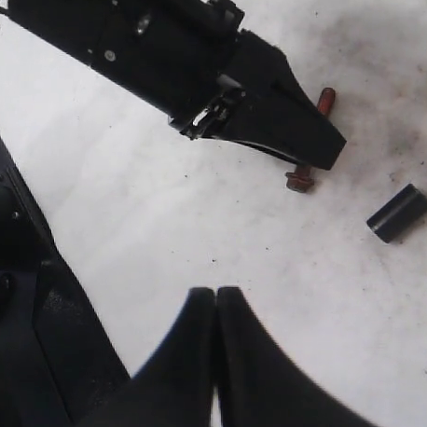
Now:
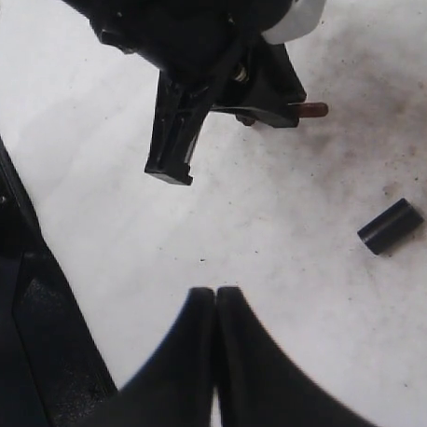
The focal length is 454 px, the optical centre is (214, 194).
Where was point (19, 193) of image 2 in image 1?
[31, 207]
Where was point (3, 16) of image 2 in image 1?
[3, 34]
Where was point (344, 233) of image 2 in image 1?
[354, 223]
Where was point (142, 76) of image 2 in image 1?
hidden
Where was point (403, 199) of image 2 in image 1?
[410, 185]
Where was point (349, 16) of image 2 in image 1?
[342, 4]
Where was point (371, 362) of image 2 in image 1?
[390, 351]
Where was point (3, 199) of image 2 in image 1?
[16, 214]
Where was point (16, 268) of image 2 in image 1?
[33, 281]
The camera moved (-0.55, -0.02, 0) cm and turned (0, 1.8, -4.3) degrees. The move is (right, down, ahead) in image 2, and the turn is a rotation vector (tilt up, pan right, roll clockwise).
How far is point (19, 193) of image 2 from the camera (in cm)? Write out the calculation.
In image 1: (31, 207)
Lens distortion: small
Corrected for the turn = (31, 207) rotated by (0, -1.8, 4.3) degrees = (14, 193)
Shift in x = 14 - 19 = -5 px, too small to triangulate
Depth ≈ 49.9 cm
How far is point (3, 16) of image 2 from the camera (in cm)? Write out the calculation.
In image 1: (3, 34)
Lens distortion: small
Corrected for the turn = (3, 34) rotated by (0, -1.8, 4.3) degrees = (-2, 15)
Shift in x = -2 - 3 = -5 px, too small to triangulate
Depth ≈ 63.3 cm
